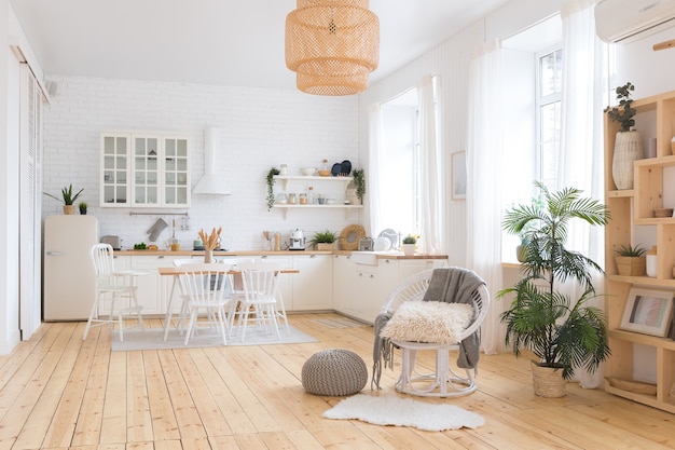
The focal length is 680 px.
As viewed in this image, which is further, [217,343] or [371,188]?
[371,188]

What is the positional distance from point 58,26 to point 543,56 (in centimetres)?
471

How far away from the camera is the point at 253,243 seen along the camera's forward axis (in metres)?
9.43

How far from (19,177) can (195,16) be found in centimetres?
233

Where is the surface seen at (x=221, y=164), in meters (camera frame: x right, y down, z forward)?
(-1.60, -0.83, 9.34)

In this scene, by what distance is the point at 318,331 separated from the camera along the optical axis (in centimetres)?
750

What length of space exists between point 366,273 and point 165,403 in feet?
12.8

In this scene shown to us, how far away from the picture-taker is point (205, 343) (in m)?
6.57

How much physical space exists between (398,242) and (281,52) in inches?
107

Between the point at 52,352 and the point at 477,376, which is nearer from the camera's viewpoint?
the point at 477,376

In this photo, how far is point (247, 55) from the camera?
7.79 meters

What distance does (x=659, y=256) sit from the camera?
418 cm

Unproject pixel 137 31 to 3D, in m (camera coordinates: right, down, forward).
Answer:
(-2.04, -1.97, 6.91)

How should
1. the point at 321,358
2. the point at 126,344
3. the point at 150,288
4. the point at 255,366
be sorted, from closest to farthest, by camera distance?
the point at 321,358 < the point at 255,366 < the point at 126,344 < the point at 150,288

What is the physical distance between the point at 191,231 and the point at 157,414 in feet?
17.5

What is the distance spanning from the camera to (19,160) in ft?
21.6

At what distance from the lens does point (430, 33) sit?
691cm

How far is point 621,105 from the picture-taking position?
14.6ft

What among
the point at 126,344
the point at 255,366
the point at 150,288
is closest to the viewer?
the point at 255,366

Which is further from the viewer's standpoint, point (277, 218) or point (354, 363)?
point (277, 218)

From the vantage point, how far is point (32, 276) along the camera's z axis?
7.39 metres

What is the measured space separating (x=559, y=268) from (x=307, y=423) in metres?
1.98

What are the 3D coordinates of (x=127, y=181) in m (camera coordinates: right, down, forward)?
(-2.70, -0.56, 8.73)
